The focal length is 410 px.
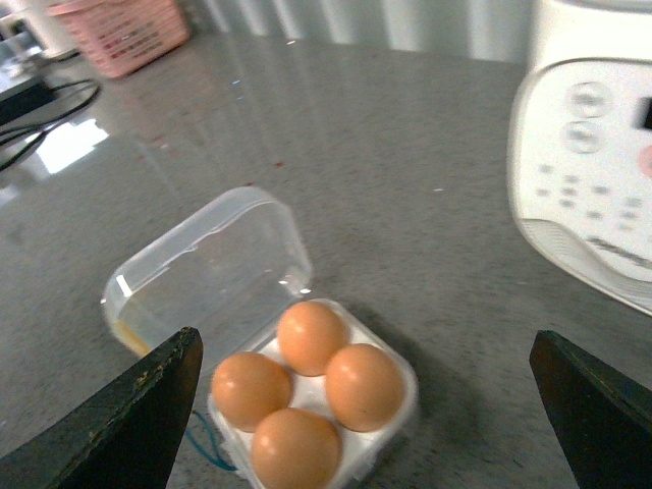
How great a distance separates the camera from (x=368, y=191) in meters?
0.398

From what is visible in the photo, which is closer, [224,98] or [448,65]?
[448,65]

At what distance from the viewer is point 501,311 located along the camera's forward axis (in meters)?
0.263

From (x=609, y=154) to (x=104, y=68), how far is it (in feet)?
3.657

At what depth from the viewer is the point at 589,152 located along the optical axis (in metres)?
0.185

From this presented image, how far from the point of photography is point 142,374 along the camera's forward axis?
0.078 m

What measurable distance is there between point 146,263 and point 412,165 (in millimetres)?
289

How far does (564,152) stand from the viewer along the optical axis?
0.196 meters

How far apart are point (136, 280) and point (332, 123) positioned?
1.279 feet

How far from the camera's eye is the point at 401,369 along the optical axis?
0.705ft

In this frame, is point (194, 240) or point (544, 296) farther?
point (544, 296)

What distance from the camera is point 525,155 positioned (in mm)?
220

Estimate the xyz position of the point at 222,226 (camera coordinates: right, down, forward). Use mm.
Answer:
(-50, -11, 195)

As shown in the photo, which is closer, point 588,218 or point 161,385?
point 161,385

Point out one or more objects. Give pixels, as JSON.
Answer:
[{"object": "small clear plastic egg box", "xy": [205, 276]}]

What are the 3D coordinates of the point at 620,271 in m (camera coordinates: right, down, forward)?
(0.153, 0.011, 0.209)

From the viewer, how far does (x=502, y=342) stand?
0.813ft

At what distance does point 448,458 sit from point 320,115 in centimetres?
44.7
